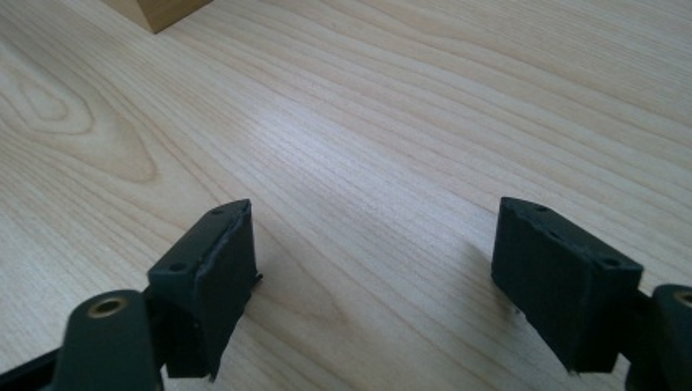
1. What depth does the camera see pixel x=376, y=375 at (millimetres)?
Along the camera's viewing axis, pixel x=376, y=375 is 90 millimetres out.
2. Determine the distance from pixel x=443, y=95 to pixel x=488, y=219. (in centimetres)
From pixel x=443, y=95 to pixel x=488, y=219 it is 5.5 centimetres.
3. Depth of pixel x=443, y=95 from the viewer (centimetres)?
Pixel x=443, y=95 lies at roughly 13.9 centimetres from the camera.
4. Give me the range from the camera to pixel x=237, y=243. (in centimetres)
The distance between the lens and pixel x=237, y=243 is 7.6 centimetres.
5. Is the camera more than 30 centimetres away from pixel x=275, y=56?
no
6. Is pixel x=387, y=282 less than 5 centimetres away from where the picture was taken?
no
